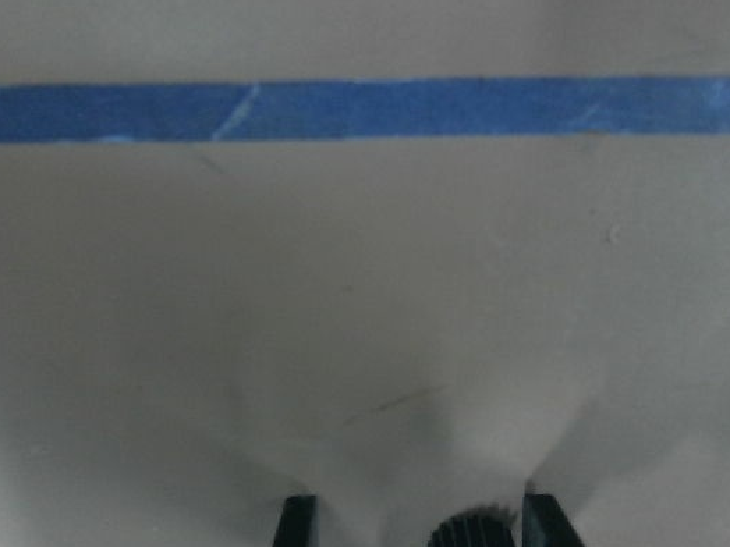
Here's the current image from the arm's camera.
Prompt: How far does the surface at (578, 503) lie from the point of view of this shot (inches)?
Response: 6in

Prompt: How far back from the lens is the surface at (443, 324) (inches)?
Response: 5in

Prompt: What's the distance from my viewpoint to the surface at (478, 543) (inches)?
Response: 6in

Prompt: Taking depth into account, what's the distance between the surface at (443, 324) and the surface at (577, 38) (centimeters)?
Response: 6cm

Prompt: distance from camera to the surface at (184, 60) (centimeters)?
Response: 11cm

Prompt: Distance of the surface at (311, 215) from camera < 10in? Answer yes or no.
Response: yes

